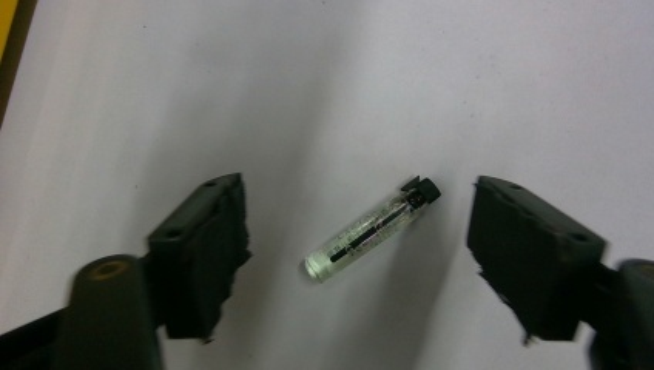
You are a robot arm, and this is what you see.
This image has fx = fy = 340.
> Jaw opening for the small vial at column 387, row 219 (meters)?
~0.010 m.
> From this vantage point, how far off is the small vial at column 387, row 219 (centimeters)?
~11.3 cm.
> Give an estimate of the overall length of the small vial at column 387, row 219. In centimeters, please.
~5.3 cm.
